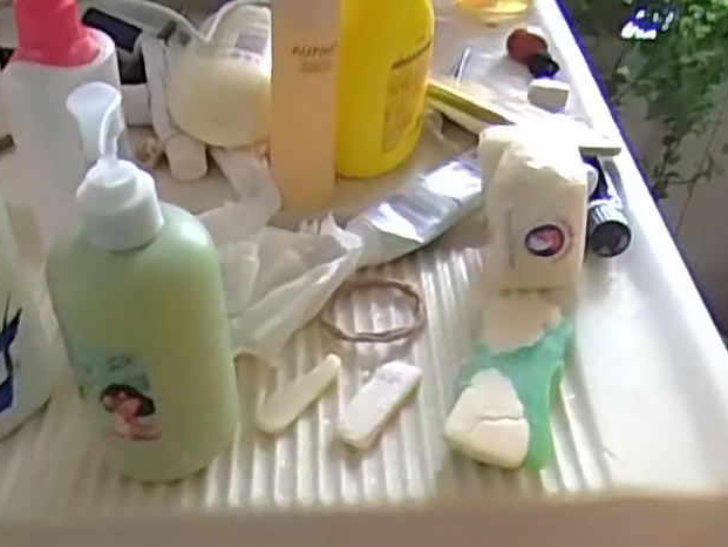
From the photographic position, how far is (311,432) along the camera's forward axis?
1.459ft

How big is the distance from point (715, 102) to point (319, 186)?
0.83 m

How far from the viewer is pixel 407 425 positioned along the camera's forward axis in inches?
17.74

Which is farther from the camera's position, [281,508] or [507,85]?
[507,85]

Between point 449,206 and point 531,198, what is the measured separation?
0.283 ft

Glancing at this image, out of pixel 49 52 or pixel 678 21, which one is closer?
pixel 49 52

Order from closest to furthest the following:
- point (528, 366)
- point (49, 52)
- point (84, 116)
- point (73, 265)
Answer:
1. point (84, 116)
2. point (73, 265)
3. point (49, 52)
4. point (528, 366)

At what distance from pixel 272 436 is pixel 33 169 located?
0.18 m

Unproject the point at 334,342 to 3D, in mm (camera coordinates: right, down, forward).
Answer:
(-16, 38, 492)

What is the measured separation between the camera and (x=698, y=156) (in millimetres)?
1342

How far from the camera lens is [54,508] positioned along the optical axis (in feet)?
1.37

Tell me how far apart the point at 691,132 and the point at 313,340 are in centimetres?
95.0

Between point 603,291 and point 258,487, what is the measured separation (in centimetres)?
23.9

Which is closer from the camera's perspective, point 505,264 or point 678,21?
point 505,264

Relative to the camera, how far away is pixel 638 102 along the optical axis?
4.187 feet

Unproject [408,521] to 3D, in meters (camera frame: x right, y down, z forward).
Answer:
(0.021, 0.118, 0.425)

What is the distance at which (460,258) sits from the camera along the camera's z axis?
56.2 centimetres

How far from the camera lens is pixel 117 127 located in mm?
331

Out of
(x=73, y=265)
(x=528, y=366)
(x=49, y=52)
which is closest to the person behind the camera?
(x=73, y=265)

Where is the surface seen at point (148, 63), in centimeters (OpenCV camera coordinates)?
(-15.3, -14.8, 63.4)

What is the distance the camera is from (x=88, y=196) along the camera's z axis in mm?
340

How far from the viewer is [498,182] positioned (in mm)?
515

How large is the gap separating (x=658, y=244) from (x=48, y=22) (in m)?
0.37
